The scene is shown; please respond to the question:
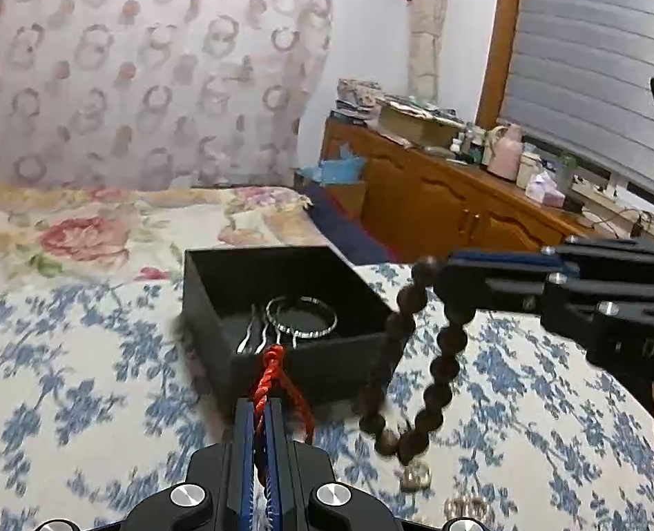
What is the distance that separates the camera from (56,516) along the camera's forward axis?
15.5 cm

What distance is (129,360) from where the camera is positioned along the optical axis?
27.3cm

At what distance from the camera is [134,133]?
1.855m

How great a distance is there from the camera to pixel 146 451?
0.211 meters

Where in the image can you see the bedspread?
(513,411)

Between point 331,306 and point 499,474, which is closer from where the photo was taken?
point 499,474

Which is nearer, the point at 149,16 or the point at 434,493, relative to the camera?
the point at 434,493

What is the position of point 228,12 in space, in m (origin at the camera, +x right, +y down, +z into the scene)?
(-0.430, -1.271, 1.808)

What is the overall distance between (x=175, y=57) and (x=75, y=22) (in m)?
0.526

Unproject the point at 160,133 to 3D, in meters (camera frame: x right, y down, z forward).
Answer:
(-0.800, -0.673, 1.926)

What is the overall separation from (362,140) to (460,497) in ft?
6.750

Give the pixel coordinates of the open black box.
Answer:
(233, 340)

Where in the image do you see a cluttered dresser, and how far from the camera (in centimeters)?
(454,195), 167.0 centimeters

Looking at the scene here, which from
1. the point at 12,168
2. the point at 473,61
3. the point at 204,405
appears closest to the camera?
the point at 204,405

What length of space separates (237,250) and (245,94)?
195.3 centimetres

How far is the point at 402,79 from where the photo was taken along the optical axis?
2.314 meters

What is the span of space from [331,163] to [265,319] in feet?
5.693

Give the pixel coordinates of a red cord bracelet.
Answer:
[271,382]

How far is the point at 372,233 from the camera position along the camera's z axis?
211.4 cm

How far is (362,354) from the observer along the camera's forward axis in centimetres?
27.2

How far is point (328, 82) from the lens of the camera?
2.281 metres
